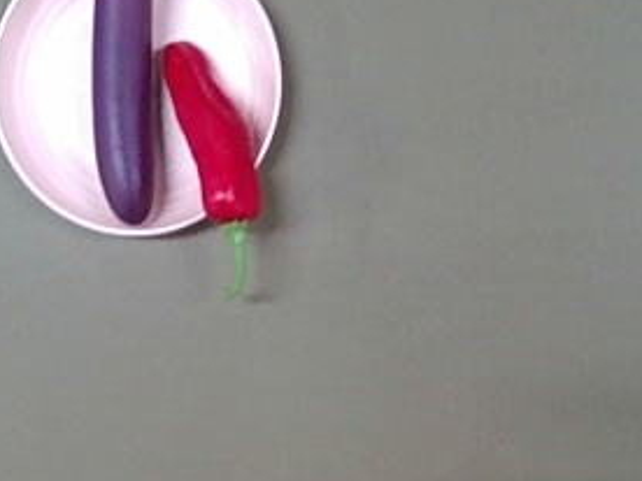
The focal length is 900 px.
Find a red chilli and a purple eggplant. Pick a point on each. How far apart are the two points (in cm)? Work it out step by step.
Red chilli: pixel (212, 135), depth ≈ 57.7 cm
Purple eggplant: pixel (124, 31), depth ≈ 56.7 cm
Gap in the image plane ≈ 8.4 cm
Depth gap = 57.7 − 56.7 = 1.0 cm
Straight-line distance = √(gap in the image plane² + depth gap²) = √(8.4² + 1.0²) = 8.5 cm
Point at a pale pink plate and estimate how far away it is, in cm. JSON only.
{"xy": [50, 91], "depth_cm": 62.5}
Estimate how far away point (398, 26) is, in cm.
60.9
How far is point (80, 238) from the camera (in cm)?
64.5
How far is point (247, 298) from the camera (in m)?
0.640
